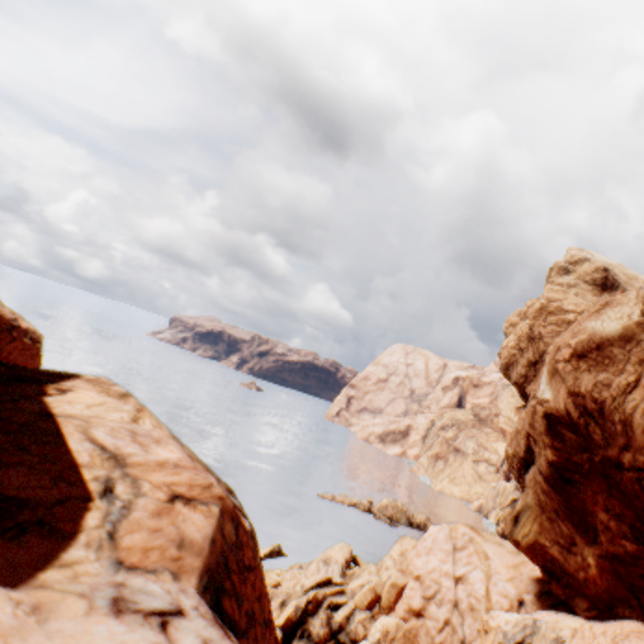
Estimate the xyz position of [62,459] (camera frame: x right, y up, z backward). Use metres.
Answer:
(-5.02, -2.58, -13.15)

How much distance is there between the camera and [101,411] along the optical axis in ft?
51.9

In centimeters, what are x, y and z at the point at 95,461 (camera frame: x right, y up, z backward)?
(-451, -271, -1351)

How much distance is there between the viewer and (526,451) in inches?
1219

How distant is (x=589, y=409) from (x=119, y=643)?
2089cm

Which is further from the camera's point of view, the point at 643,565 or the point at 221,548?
the point at 643,565

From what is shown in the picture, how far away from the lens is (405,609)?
39353 mm

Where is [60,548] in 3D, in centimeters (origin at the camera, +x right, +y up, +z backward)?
(-418, -359, -1113)

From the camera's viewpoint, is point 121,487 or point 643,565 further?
point 643,565

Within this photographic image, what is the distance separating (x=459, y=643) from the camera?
36.6m

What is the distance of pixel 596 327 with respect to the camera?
25.3 m

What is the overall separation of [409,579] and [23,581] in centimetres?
3389

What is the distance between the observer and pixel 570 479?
26834 mm

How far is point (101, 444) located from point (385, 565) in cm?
3269

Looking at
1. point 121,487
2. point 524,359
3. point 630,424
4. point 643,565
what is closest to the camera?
point 121,487

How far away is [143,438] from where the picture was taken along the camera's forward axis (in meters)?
15.0

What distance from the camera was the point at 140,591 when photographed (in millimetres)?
11087

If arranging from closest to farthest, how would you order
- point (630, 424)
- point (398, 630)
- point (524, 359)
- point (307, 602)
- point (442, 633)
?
point (630, 424), point (398, 630), point (442, 633), point (307, 602), point (524, 359)

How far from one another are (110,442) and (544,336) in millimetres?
59864

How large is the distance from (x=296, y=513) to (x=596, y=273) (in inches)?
1883

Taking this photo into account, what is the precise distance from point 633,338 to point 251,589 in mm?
18526

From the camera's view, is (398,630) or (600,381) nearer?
(600,381)

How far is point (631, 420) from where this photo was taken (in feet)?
77.0
